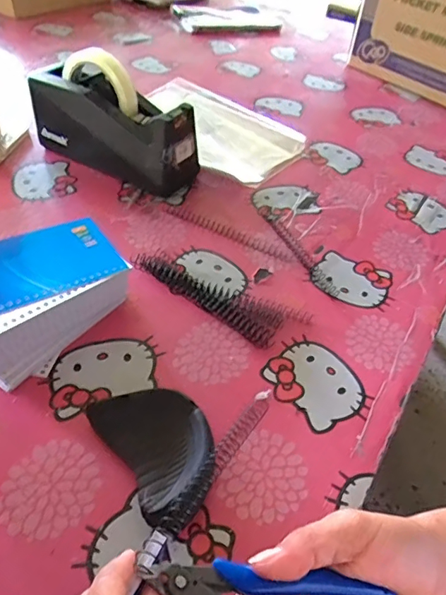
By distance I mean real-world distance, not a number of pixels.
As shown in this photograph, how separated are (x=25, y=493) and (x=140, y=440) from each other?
81 millimetres

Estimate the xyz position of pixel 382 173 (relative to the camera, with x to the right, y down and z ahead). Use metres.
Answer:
(0.220, -0.170, 0.666)

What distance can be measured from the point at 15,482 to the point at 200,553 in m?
0.132

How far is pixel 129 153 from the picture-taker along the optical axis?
557 mm

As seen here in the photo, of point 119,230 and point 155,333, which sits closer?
point 155,333

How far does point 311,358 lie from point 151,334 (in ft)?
0.466

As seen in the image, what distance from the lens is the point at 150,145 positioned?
54.3cm

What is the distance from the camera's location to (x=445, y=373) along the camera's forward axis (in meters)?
1.506

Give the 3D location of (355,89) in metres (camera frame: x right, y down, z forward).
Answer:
(0.239, -0.375, 0.873)

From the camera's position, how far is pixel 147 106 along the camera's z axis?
22.85 inches

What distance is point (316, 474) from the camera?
13.69 inches

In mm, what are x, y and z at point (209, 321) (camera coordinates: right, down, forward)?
(-13, 22, 442)

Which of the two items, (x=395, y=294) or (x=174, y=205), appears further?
(x=174, y=205)

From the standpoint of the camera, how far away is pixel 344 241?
1.808 ft

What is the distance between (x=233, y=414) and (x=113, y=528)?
0.120 metres

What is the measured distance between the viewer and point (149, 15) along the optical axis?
43.94 inches

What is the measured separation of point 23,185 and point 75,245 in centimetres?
20.6

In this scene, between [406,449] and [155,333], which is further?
[406,449]

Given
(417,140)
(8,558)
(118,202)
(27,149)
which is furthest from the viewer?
(417,140)

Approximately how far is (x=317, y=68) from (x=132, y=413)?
2.687ft

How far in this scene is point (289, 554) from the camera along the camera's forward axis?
0.226m

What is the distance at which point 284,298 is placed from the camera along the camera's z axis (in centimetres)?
46.7

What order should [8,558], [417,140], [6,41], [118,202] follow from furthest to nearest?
[6,41], [417,140], [118,202], [8,558]
